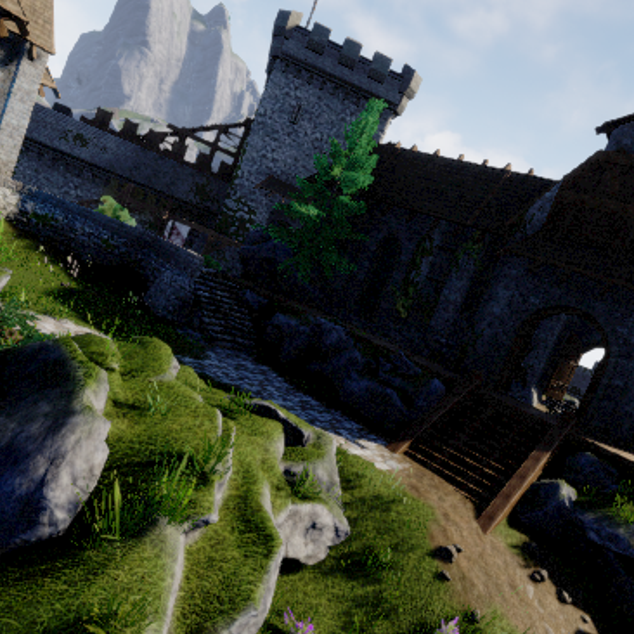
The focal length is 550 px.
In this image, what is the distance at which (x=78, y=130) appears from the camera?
139ft

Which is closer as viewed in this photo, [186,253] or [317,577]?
[317,577]

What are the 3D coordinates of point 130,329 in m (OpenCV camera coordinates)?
(-5.64, 0.41, 16.74)

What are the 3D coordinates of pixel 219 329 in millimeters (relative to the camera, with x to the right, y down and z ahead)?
(-3480, 486, 19656)

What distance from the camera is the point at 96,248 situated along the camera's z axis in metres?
22.3

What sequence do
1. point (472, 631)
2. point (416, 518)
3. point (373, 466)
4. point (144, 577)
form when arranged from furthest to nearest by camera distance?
1. point (373, 466)
2. point (416, 518)
3. point (472, 631)
4. point (144, 577)

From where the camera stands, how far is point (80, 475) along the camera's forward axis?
6.54 metres

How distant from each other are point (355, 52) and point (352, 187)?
73.2 feet

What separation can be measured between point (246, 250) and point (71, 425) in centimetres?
1999

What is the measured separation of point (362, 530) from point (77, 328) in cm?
877

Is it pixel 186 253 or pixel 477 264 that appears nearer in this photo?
pixel 186 253

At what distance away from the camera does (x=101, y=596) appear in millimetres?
5948

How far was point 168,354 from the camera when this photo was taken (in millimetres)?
11319

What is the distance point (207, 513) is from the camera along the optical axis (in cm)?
740

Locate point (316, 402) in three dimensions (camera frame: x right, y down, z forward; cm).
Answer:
(-3, 262, 1671)

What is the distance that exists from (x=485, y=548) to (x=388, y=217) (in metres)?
17.9

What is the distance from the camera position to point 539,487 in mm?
14265

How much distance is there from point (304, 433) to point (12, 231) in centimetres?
1637

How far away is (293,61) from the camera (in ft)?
139

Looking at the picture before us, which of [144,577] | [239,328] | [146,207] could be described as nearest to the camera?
[144,577]

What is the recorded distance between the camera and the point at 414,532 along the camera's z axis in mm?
11519

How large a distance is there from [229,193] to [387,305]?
22016mm

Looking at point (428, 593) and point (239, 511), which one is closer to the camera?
point (239, 511)
